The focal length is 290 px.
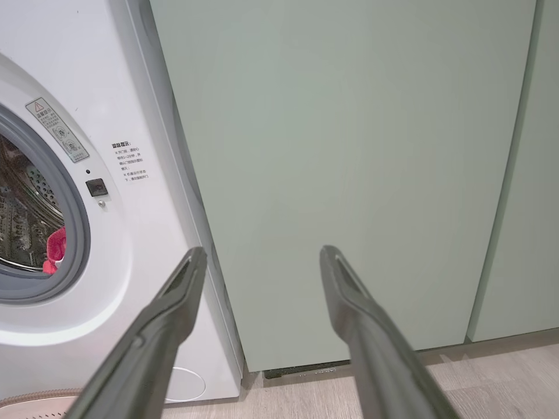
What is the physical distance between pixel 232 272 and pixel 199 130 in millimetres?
217

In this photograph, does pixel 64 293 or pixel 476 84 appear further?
pixel 64 293

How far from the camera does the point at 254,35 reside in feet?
1.063

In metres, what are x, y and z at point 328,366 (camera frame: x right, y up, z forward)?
(0.102, -0.327, 0.572)

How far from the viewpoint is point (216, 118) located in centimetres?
35.4

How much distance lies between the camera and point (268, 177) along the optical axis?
38.8 cm

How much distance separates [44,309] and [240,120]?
0.475 metres

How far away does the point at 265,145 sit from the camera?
1.219ft

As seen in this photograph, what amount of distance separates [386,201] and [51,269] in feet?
1.924

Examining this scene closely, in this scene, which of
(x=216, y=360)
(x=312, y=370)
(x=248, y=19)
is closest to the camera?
(x=248, y=19)

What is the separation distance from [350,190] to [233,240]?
0.183 m

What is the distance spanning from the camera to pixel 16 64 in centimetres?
30.7

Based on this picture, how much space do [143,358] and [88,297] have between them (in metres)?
0.501

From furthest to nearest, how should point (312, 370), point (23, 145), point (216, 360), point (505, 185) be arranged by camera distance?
point (312, 370), point (216, 360), point (505, 185), point (23, 145)

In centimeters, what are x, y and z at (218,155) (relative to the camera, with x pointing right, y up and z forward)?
(-7.9, 6.9, 37.1)

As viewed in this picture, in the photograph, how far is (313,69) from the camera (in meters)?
0.343

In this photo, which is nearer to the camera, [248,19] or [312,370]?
[248,19]

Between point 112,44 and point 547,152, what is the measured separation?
57.0 centimetres

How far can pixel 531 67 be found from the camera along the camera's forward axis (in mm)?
365

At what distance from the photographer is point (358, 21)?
0.329m

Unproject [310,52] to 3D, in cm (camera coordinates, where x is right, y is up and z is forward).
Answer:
(3.4, 17.7, 33.6)

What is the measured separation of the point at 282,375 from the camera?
2.015 ft

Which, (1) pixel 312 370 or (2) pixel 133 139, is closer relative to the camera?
(2) pixel 133 139
